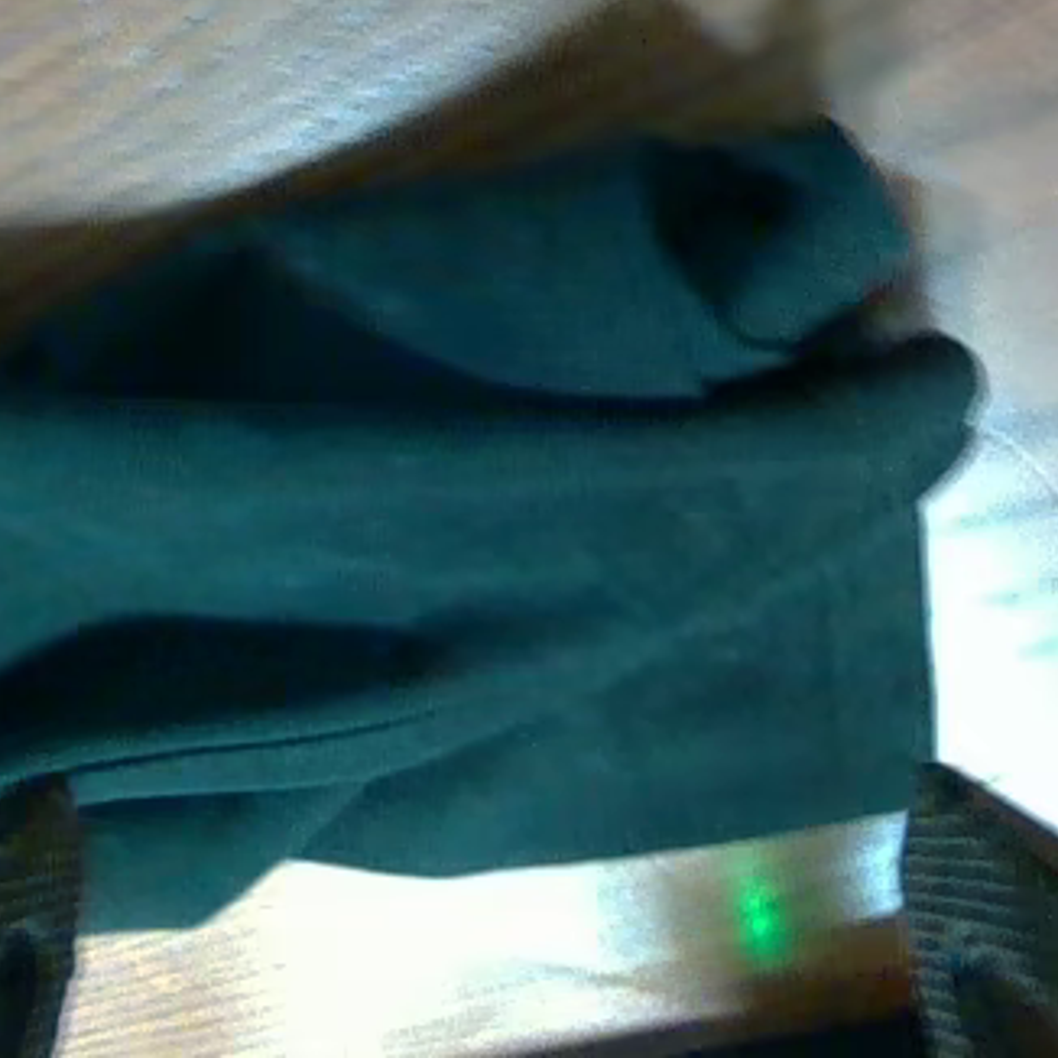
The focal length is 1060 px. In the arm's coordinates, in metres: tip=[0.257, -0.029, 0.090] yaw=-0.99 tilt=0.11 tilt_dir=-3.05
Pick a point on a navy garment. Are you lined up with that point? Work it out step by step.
Navy garment: at (387, 553)
Going straight down, the gripper lands at: (513, 430)
Error right in the picture: about -0.022 m
Error up in the picture: about -0.028 m
Picture right, in the arm's axes = (cos(yaw), sin(yaw)) = (cos(-0.99), sin(-0.99)) = (0.549, -0.836)
Picture up, in the arm's axes = (-sin(yaw), cos(yaw)) = (0.836, 0.549)
Move = error right * picture right + error up * picture up = -0.022 * (0.549, -0.836) + (-0.028) * (0.836, 0.549) = (-0.035, 0.003) m
New position = tip + move = (0.257, -0.029) + (-0.035, 0.003) = (0.222, -0.026) m
Length of the move = sqrt((-0.035)^2 + 0.003^2) = 0.035 m
Lined up (within 0.02 m)? 0.035 >= 0.02, so no
